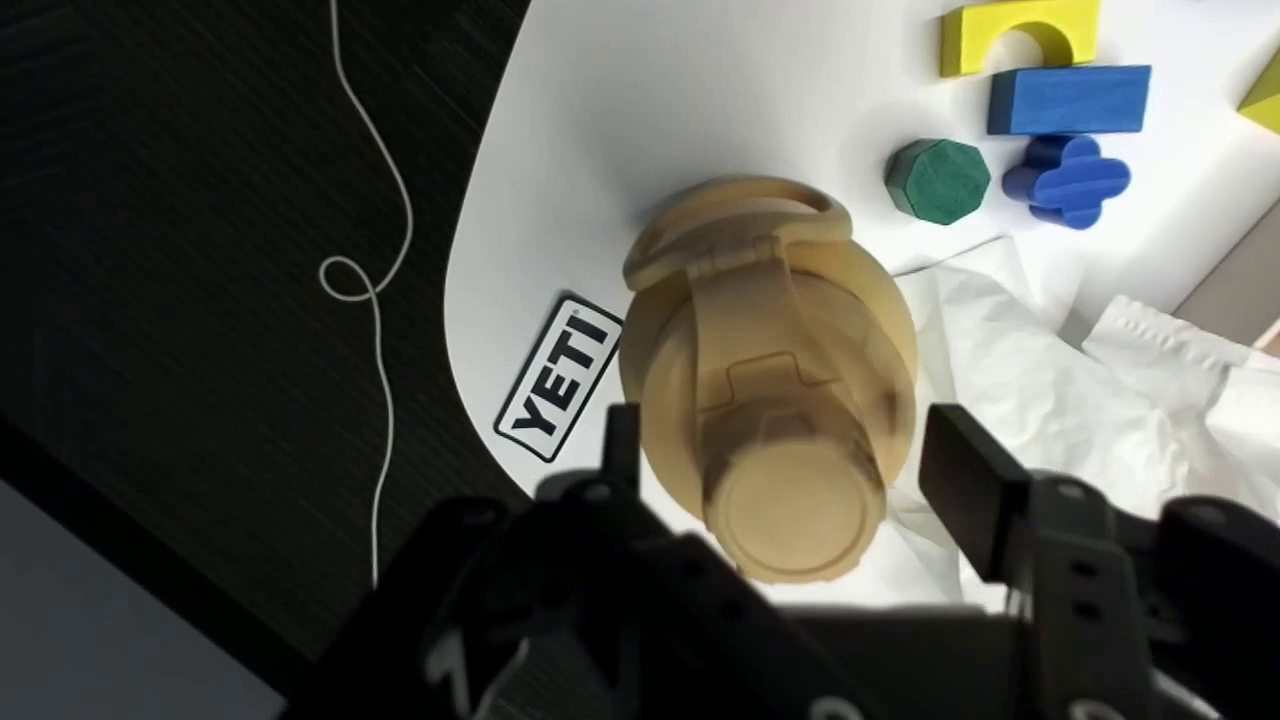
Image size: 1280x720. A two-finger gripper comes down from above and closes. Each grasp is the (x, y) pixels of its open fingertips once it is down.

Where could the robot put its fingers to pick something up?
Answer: [[885, 114], [970, 237]]

